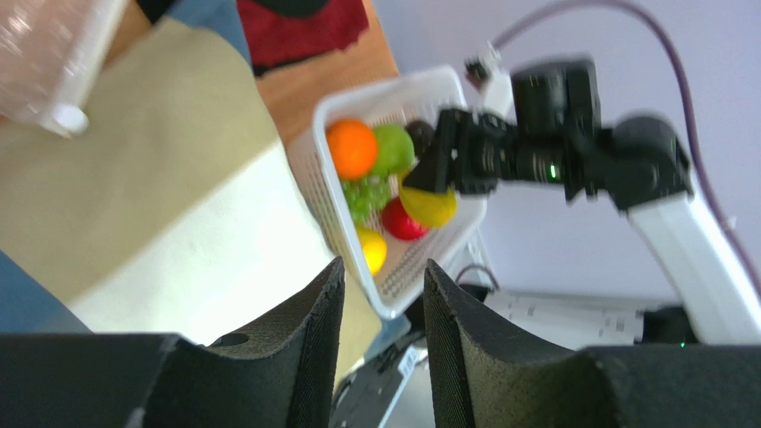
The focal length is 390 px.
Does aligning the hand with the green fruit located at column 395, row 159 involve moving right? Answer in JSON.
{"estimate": true}
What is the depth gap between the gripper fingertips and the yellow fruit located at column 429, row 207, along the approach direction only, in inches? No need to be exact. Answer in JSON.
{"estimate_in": 10}
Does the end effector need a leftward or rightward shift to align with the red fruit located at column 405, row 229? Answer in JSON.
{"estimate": "right"}
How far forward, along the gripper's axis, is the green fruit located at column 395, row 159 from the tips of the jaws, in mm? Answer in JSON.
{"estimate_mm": 322}
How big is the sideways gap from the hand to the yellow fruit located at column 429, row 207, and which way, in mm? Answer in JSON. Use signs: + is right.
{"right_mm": 54}
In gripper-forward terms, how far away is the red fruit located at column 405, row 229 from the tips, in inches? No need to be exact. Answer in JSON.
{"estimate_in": 11}
